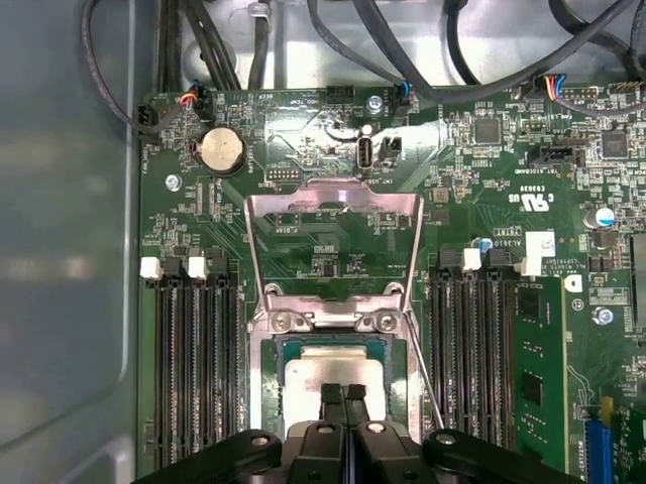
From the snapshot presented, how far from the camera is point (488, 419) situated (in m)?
0.17

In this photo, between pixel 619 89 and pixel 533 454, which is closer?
pixel 533 454

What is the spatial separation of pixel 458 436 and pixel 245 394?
103mm

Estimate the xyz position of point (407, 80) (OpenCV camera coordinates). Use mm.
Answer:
(35, -67, 160)

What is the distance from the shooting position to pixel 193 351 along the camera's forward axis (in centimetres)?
18.2

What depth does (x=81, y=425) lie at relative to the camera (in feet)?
0.48

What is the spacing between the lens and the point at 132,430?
18.0 cm

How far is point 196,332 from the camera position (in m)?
0.18

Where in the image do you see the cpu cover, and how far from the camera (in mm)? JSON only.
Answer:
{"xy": [304, 197], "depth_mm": 179}

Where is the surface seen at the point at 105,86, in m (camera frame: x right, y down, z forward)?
(-0.084, -0.062, 0.154)

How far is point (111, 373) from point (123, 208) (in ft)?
0.23

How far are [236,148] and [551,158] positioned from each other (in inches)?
5.52

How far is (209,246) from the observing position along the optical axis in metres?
0.18

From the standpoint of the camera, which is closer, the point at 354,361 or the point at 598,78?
the point at 354,361

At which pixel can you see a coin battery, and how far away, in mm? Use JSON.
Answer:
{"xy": [220, 151], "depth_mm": 181}

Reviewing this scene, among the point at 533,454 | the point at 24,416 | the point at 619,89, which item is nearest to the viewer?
the point at 24,416

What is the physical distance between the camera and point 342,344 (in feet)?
0.56

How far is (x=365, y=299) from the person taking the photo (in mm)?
174

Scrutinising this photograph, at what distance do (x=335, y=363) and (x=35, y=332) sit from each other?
0.352 feet
